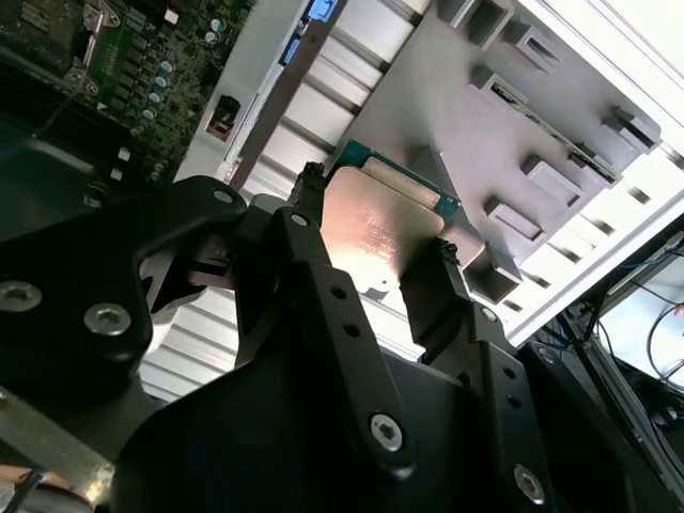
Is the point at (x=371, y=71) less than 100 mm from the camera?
no
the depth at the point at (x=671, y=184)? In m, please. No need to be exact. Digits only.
0.38
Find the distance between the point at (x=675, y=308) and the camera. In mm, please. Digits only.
1352
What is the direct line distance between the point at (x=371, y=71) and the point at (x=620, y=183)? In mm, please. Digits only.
246
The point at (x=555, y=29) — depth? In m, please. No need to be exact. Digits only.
0.31
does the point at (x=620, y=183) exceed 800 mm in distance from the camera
no
